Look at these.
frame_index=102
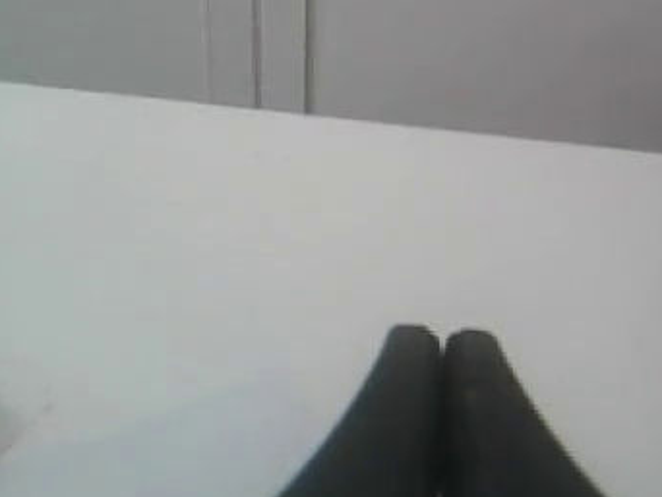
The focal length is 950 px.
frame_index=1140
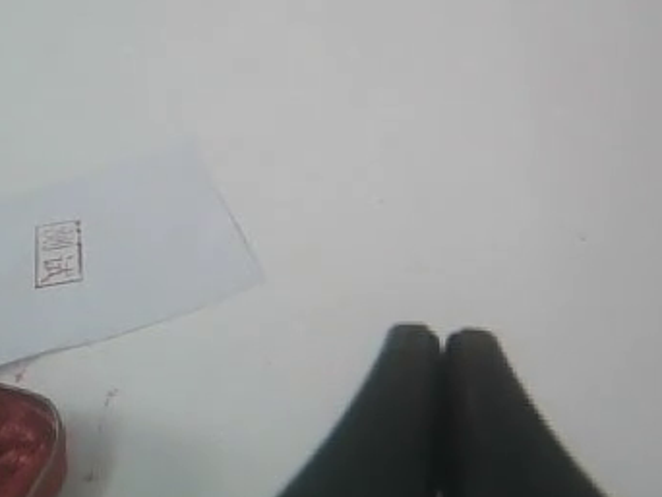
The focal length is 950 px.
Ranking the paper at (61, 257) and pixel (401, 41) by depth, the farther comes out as pixel (401, 41).
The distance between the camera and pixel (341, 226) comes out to 471 millimeters.
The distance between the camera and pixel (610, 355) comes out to 414 millimeters.
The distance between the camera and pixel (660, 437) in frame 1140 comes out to 387 millimeters.
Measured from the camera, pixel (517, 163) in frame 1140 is 500 millimeters away.
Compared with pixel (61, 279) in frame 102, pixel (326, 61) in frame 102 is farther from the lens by 527 millimeters.
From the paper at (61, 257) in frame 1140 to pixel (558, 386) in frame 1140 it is 234 millimeters.
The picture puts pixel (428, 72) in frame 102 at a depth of 1080 millimeters.
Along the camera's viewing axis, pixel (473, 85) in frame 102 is 1078 millimeters out.
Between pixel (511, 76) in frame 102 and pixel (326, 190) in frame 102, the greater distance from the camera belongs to pixel (511, 76) in frame 102.
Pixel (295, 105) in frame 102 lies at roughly 1145 millimeters from the camera.
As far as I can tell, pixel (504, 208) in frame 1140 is 477 millimeters from the camera.
